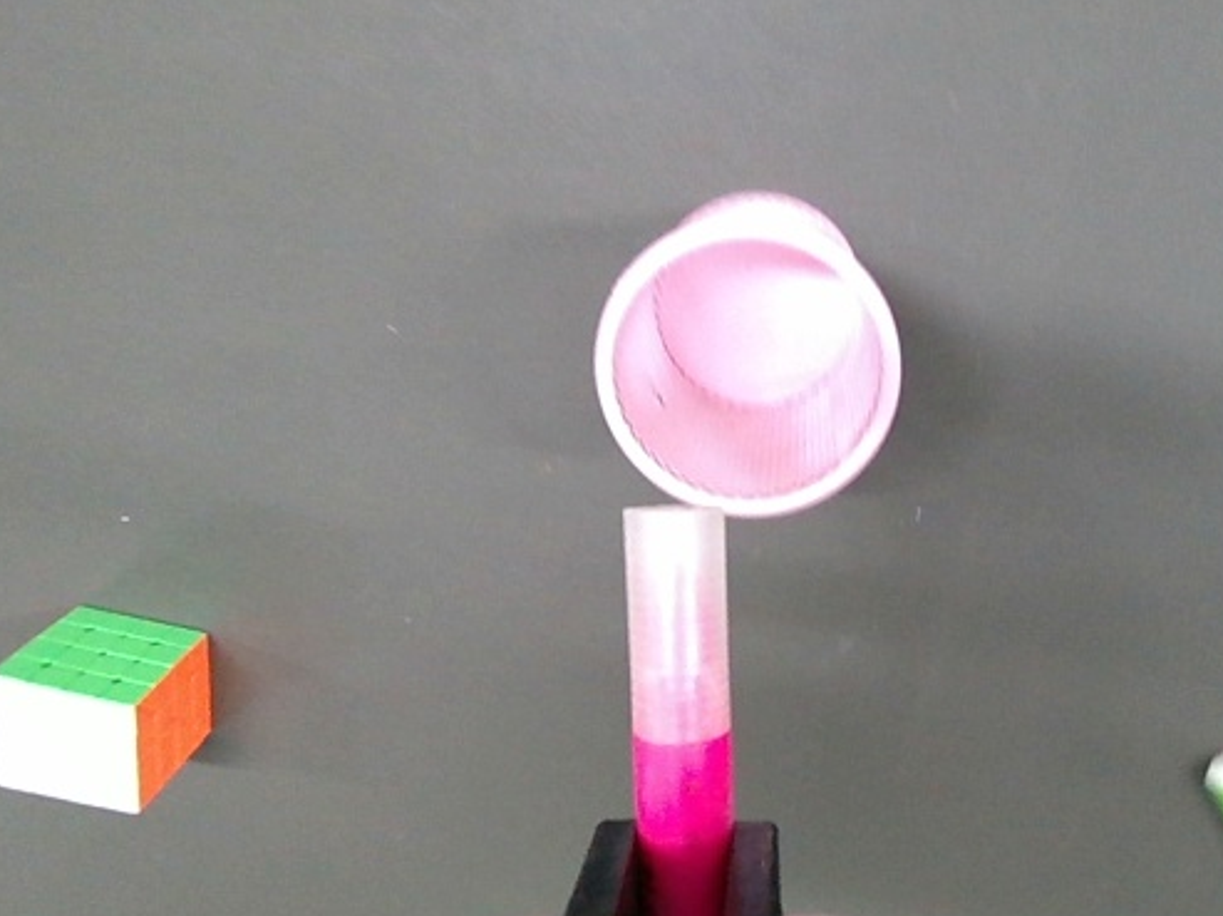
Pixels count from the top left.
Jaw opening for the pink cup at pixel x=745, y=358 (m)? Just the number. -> 0.090
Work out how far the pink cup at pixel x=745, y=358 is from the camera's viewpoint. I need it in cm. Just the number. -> 37.9
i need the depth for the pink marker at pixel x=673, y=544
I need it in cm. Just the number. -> 14.4
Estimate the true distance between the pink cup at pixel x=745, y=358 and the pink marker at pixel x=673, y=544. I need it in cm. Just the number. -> 24.8
